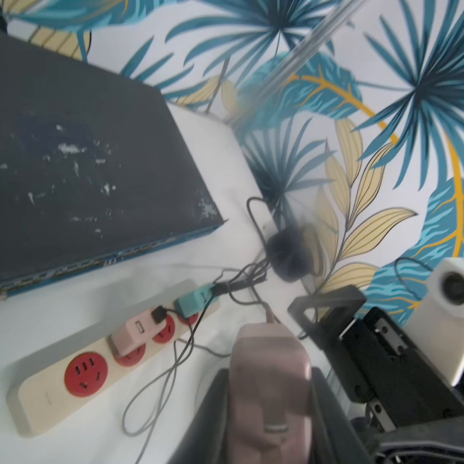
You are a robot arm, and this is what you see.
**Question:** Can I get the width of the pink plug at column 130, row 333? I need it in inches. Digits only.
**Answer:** 1.1

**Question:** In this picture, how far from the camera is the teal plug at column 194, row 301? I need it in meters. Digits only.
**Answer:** 0.331

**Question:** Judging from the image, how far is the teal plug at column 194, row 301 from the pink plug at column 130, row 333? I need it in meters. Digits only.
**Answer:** 0.088

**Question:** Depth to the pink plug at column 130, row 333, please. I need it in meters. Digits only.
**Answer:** 0.254

